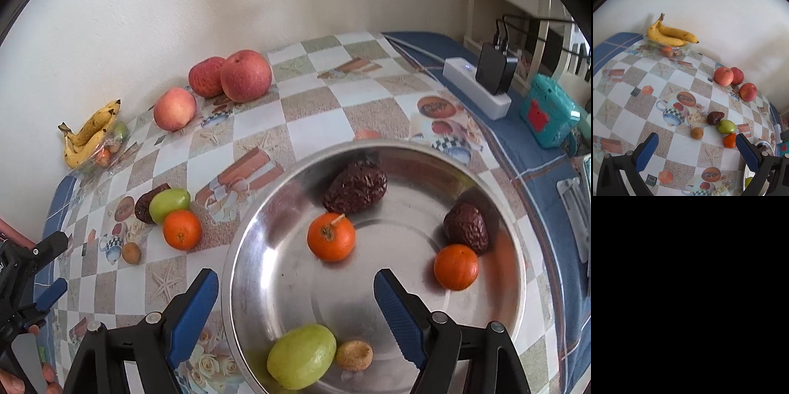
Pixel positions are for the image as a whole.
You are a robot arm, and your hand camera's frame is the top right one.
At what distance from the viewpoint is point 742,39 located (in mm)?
305

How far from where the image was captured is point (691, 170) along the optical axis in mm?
151

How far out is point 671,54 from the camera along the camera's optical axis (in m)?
0.311

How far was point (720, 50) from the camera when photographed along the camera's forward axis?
38.5 cm

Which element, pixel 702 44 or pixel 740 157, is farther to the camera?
pixel 702 44

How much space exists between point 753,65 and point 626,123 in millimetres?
551

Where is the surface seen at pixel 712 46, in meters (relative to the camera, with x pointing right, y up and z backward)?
(0.095, 0.245, -0.379)

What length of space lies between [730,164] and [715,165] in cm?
5.0

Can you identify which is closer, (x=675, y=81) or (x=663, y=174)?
(x=663, y=174)

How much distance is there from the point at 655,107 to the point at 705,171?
18.6cm

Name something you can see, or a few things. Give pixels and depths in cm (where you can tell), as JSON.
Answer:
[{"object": "glass dish", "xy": [679, 48]}, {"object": "bananas", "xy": [670, 35], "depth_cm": 29.4}, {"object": "checkered tablecloth", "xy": [619, 117], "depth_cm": 15.8}]

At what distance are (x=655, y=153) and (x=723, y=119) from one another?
199mm

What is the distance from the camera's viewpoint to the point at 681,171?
144 mm

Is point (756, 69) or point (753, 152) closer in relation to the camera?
point (753, 152)

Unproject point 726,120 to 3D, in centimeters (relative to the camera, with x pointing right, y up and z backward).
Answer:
(8.7, -5.5, -21.4)

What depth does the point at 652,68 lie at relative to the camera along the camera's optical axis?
0.854 feet

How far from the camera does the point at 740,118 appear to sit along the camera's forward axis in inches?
10.69

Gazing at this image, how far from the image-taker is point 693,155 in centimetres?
17.3
